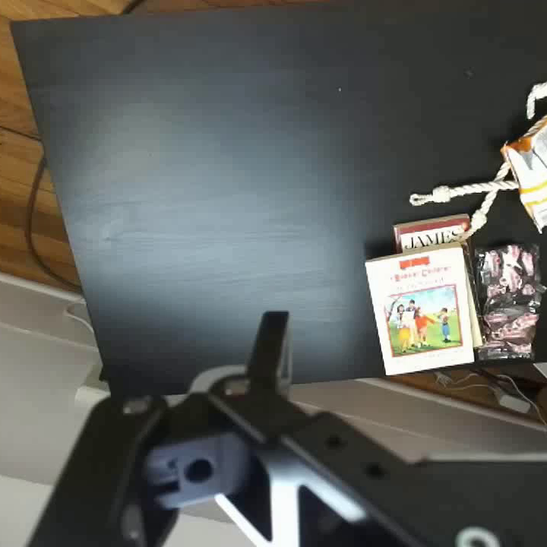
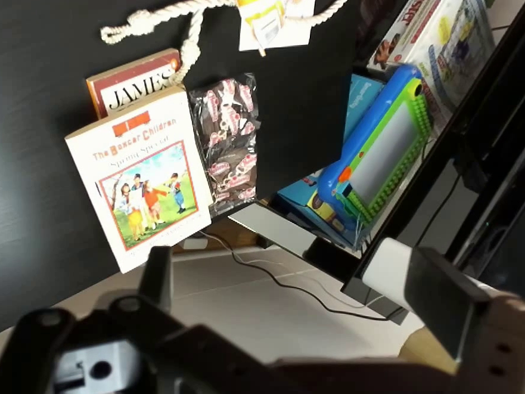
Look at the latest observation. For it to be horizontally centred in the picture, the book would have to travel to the right.
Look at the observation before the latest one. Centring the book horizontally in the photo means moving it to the left.
